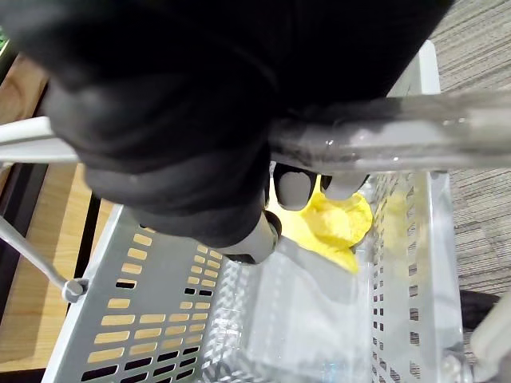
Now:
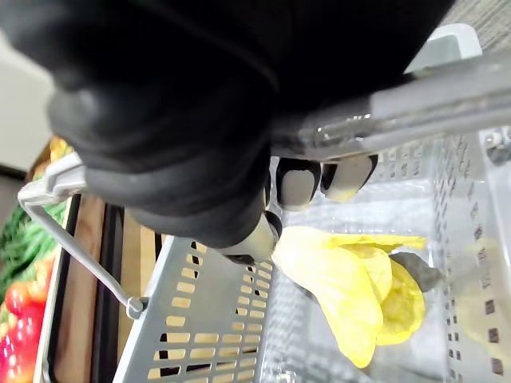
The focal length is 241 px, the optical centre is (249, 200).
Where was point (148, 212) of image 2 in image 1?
on the gripper
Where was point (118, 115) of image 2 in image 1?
on the gripper
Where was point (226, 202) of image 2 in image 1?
on the gripper
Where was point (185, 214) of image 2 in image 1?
on the gripper
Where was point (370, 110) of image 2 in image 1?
moved
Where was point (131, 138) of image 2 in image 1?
on the gripper
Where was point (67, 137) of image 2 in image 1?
on the gripper
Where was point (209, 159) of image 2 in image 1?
on the gripper
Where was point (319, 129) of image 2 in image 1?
moved
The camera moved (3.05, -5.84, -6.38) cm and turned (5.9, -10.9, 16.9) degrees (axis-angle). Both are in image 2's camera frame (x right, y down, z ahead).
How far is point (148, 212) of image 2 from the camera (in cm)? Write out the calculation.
Same point in image 1: it moves with the camera, so can't triangulate
Estimated depth ≈ 6.1 cm
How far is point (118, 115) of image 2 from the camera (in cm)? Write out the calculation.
Same point in image 1: it moves with the camera, so can't triangulate
Estimated depth ≈ 4.1 cm
